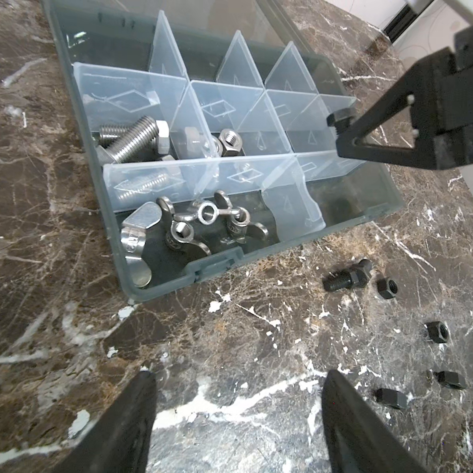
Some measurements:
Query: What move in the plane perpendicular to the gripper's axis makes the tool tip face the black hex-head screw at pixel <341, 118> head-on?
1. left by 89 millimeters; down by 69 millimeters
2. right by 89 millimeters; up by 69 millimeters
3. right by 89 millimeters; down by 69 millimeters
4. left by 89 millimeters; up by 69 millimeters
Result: 2
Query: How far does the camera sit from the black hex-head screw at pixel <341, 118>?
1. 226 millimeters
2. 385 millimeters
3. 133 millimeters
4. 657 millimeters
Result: 1
